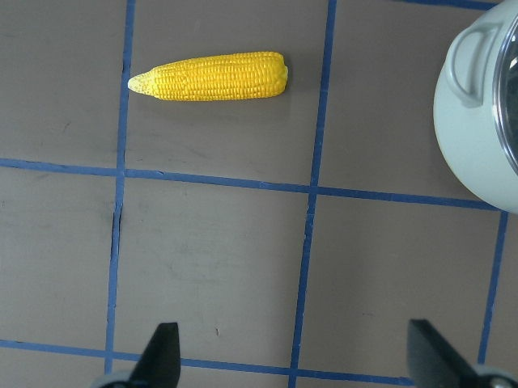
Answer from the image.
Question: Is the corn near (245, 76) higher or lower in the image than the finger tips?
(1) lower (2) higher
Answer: (2)

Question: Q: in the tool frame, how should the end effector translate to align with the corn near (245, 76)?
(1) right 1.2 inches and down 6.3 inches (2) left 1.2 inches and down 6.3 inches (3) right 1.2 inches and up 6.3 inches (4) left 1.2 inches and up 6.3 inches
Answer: (4)

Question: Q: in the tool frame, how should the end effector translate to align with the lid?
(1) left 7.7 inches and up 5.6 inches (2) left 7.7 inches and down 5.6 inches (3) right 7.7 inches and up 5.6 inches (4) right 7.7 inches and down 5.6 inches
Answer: (3)

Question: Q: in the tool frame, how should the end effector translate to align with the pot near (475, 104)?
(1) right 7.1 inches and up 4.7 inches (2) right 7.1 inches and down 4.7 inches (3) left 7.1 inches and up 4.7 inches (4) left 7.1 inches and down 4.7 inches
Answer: (1)

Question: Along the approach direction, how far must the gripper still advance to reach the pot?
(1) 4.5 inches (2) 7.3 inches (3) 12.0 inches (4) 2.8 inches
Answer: (2)

